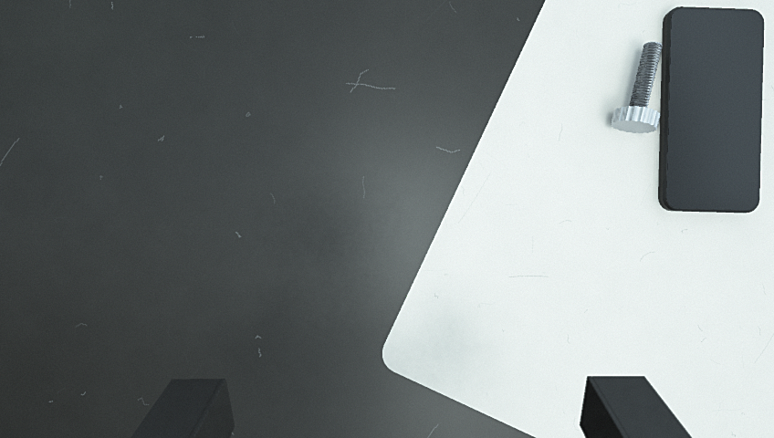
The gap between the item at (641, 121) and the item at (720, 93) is 11 mm.
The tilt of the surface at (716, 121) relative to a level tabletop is 0°.
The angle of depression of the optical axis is 89°.
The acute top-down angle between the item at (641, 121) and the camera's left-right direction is 76°.
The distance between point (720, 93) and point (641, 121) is 76 mm.
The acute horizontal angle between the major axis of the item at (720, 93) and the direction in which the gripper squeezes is 87°.
